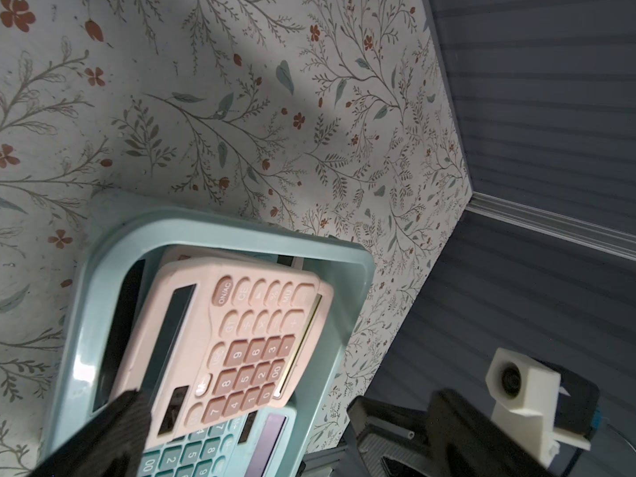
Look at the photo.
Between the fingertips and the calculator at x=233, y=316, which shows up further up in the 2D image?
the calculator at x=233, y=316
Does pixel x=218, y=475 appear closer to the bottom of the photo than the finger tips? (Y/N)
Y
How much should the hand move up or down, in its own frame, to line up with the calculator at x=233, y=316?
down 0.043m
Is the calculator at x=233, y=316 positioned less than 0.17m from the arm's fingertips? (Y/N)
Y
